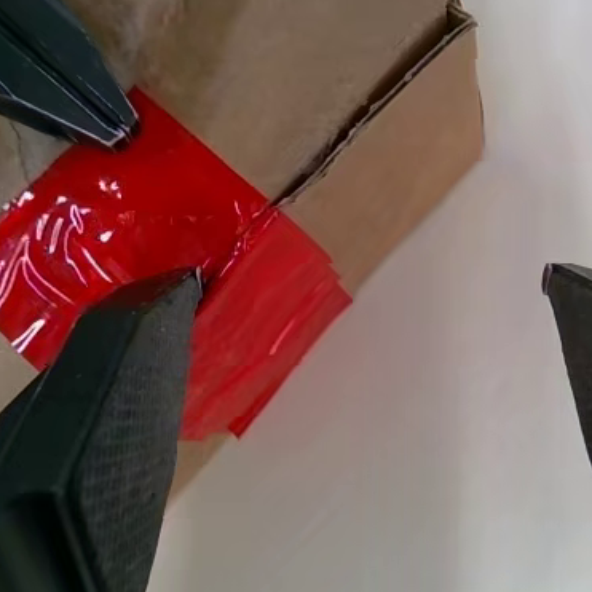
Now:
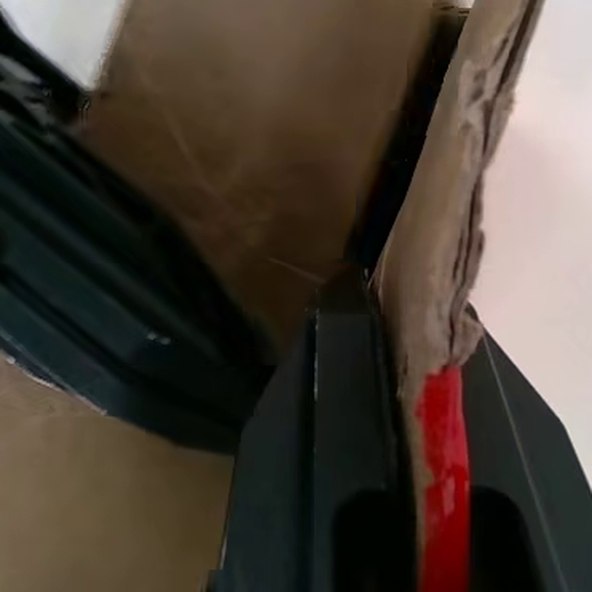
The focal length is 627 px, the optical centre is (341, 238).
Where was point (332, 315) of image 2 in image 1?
on the gripper
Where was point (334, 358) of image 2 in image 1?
on the gripper
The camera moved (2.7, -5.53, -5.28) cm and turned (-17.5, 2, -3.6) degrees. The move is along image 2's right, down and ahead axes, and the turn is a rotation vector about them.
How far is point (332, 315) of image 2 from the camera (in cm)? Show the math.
In image 1: it moves with the camera, so can't triangulate
Depth by eye ≈ 7.7 cm
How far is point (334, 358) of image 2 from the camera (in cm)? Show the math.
In image 1: it moves with the camera, so can't triangulate
Depth by eye ≈ 6.8 cm
